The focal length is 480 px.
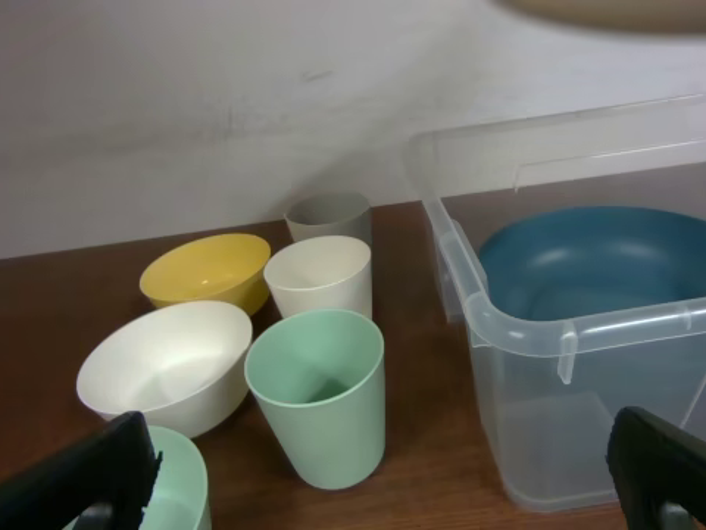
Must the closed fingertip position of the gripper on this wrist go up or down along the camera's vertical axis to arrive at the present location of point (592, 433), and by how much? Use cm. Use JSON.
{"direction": "down", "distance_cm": 4.0}

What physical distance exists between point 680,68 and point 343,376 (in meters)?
0.543

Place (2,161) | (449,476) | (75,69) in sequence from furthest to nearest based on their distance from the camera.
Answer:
(2,161) → (75,69) → (449,476)

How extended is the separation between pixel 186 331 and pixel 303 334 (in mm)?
146

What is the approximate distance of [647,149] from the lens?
395mm

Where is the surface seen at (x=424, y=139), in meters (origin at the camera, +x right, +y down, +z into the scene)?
(0.058, -0.101, 0.380)

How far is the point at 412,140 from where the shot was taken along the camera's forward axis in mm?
378

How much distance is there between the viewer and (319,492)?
10.66 inches

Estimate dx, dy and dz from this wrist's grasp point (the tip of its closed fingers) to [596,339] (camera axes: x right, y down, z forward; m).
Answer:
(0.078, -0.008, 0.064)

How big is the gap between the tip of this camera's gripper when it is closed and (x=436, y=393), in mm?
235

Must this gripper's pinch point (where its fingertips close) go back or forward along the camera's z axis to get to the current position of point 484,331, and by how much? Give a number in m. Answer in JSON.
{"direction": "forward", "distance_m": 0.071}

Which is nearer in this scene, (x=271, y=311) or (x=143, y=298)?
(x=271, y=311)

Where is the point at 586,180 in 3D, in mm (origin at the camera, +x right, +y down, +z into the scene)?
(207, -75, 409)

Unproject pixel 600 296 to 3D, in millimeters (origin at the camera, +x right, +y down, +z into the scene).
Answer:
(201, 26, 373)

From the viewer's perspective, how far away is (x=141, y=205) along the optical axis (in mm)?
621

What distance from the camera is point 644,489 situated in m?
0.080

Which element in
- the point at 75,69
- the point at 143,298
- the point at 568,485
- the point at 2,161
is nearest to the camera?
the point at 568,485

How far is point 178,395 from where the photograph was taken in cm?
36.6

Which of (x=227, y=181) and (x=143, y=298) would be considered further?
(x=227, y=181)

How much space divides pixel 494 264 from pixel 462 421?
0.441 feet

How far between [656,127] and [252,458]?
40.7 cm

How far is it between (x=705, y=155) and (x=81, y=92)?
0.642 m

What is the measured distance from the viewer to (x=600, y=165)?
0.402 meters

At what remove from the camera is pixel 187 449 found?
25.9cm

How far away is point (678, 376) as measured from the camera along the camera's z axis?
0.595 feet

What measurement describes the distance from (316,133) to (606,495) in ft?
1.545

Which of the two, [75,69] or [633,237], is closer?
[633,237]
